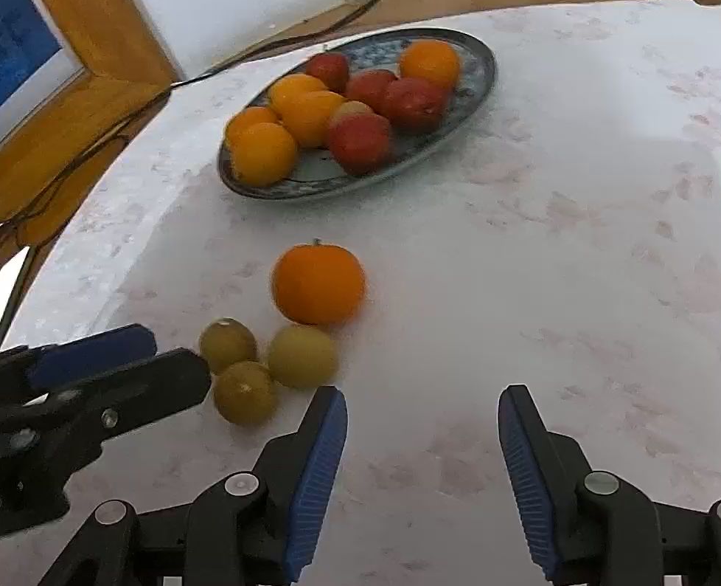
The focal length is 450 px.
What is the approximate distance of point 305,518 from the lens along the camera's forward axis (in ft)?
0.256

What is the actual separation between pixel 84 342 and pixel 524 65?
28.0cm

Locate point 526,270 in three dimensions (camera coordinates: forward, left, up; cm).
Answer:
(16.1, -6.1, 0.8)

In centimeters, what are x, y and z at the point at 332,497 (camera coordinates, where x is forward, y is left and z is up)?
(14.0, 1.1, -6.7)

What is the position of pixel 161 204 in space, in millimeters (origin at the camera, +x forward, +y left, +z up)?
(300, 144, 62)

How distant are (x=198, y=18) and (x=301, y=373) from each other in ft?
1.588

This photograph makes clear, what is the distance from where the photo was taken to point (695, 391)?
0.110 metres

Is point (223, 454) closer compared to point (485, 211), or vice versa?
point (223, 454)

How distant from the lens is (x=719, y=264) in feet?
0.411

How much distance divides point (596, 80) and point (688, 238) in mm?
126

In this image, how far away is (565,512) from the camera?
6.7 cm

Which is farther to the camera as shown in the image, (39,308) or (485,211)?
(39,308)

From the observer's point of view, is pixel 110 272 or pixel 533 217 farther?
pixel 110 272

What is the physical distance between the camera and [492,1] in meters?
0.333

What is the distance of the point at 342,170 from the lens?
0.229 m

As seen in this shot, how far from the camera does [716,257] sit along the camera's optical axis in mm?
128

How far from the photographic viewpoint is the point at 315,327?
0.165 meters

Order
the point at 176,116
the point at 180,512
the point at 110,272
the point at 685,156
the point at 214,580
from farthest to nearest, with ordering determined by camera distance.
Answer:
the point at 176,116
the point at 110,272
the point at 685,156
the point at 180,512
the point at 214,580

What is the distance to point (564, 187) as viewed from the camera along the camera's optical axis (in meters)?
0.176

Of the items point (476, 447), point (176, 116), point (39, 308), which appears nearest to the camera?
point (476, 447)

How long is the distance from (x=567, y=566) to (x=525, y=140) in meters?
0.192

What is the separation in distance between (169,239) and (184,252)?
0.026 metres

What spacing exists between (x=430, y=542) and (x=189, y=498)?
97 mm
